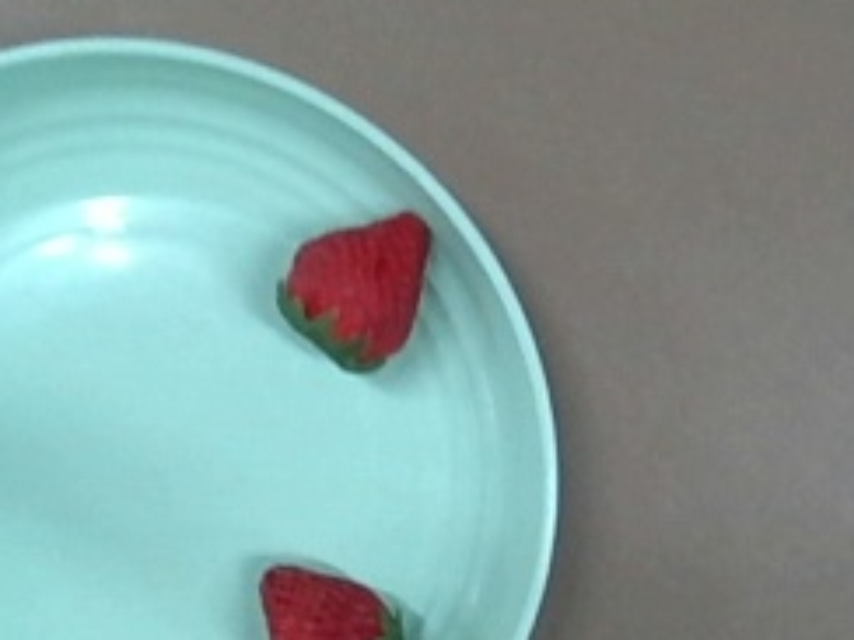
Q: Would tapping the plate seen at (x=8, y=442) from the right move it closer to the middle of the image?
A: No
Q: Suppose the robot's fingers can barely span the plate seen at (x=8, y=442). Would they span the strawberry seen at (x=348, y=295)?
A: Yes
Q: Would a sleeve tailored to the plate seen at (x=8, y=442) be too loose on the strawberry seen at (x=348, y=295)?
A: Yes
